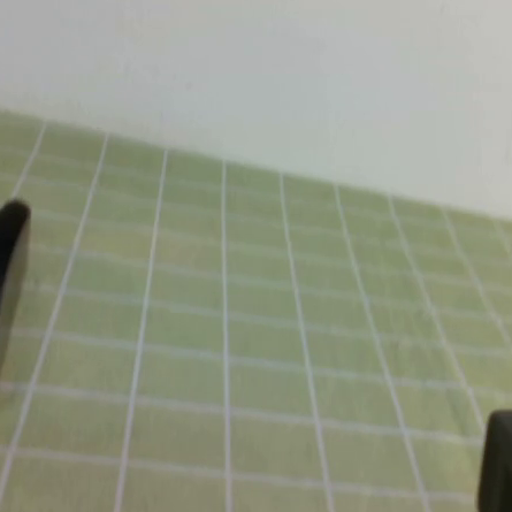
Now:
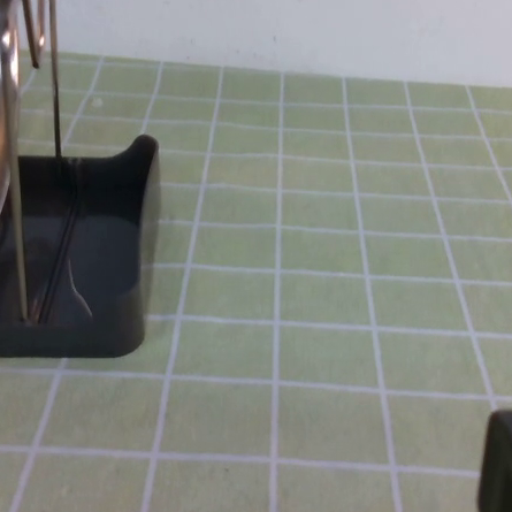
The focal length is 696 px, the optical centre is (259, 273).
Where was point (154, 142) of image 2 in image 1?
[27, 207]
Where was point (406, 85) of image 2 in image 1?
[281, 176]
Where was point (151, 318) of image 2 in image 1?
[1, 385]
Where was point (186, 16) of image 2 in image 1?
[76, 83]
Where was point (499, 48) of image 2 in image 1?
[365, 155]
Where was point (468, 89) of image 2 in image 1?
[336, 186]
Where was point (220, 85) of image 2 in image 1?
[103, 152]
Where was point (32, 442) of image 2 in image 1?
out of view
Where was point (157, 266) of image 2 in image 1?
[15, 331]
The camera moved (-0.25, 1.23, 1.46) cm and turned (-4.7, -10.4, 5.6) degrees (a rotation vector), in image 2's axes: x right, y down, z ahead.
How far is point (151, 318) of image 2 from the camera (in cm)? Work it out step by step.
In image 1: (1, 385)
Lens distortion: small
With the camera's turn undone = (1, 385) rotated by (4.7, 10.4, -5.6) degrees = (147, 340)
Disparity in y = 340 - 318 = 22 px
Pixels from centre = 340 - 273 = 67 px
Depth = (focal length * move down - pixels from centre * move ahead) / disparity = (696 * 1.23 - 67 * 1.46) / 22 = (856.08 - 97.82) / 22 = 758.26 / 22 = 34.5 cm
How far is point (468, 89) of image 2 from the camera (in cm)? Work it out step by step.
In image 1: (336, 186)
Lens distortion: small
With the camera's turn undone = (336, 186) rotated by (4.7, 10.4, -5.6) degrees = (458, 109)
Disparity in y = 109 - 89 = 20 px
Pixels from centre = 109 - 273 = -164 px
Depth = (focal length * move down - pixels from centre * move ahead) / disparity = (696 * 1.23 - (-164) * 1.46) / 20 = (856.08 - (-239.44)) / 20 = 1095.52 / 20 = 54.8 cm
